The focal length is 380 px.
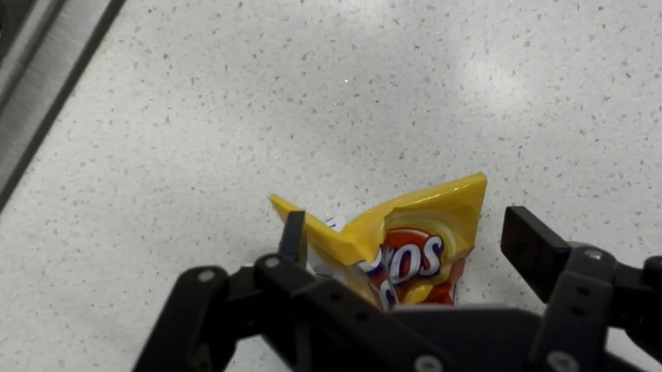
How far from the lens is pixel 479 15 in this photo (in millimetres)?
213

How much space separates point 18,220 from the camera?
0.243 metres

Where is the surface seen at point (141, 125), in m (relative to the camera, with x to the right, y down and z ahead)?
(-0.117, -0.037, 0.232)

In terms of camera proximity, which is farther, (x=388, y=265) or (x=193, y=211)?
(x=193, y=211)

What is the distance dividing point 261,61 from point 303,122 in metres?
0.043

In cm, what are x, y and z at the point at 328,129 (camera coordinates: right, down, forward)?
(-0.3, -3.4, 22.4)

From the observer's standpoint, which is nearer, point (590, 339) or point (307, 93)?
point (590, 339)

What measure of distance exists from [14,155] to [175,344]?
0.233 meters

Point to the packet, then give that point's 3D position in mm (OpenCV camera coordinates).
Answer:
[418,253], at (42, 34, 189)

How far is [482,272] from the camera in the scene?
0.746 ft

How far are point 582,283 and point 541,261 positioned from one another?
3.8 centimetres

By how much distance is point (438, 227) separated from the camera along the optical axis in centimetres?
19.0

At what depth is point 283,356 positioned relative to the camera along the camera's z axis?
10.9 cm

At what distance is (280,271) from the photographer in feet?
0.366

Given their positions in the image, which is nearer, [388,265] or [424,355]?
[424,355]

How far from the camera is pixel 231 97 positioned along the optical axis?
22.6 centimetres

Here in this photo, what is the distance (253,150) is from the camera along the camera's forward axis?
228mm

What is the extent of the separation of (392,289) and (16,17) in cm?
26.8
